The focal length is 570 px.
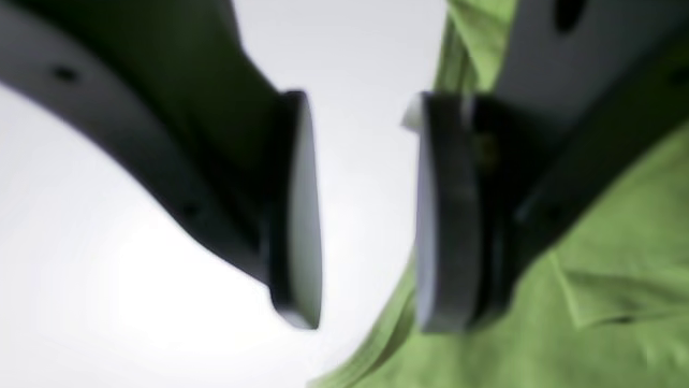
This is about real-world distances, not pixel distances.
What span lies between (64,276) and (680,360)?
10.34 inches

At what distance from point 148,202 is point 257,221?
186mm

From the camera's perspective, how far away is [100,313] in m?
0.273

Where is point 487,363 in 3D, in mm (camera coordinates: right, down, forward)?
(50, 60, 196)

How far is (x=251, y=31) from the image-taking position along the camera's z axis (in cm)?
23.5

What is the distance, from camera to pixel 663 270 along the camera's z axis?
0.169 metres

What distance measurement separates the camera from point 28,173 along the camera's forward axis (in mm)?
290

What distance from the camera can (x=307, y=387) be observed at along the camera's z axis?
0.744ft

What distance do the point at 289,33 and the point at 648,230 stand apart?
146 millimetres

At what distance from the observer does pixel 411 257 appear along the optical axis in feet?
0.681

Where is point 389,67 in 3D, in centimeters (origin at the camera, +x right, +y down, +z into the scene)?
(1.6, -4.6, 21.1)

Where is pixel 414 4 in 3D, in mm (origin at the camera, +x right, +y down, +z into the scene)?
(25, -66, 207)

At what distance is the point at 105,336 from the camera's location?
27.2 cm

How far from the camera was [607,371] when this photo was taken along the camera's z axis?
0.584 feet

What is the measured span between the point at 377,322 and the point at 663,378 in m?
0.097

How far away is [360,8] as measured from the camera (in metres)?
0.215

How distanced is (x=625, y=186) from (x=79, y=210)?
9.22 inches
